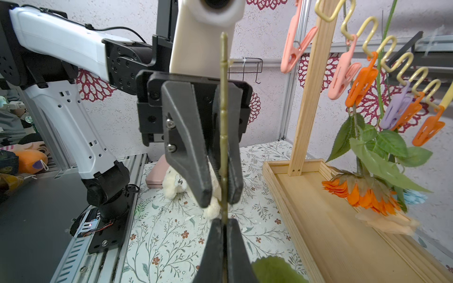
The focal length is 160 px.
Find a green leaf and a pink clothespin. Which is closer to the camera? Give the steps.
Green leaf: at (390, 142), depth ≈ 28.2 cm
Pink clothespin: at (346, 72), depth ≈ 23.4 cm
Comparison: 23.4 < 28.2
Closer: pink clothespin
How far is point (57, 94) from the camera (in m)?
0.300
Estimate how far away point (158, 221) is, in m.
0.437
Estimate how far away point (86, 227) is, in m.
0.420
